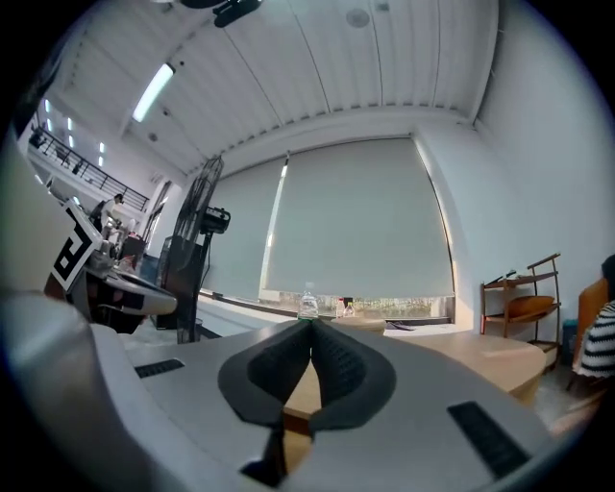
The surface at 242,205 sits 2.18 meters from the camera.
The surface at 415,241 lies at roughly 1.20 meters from the camera.
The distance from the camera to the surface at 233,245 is 1.95 meters.
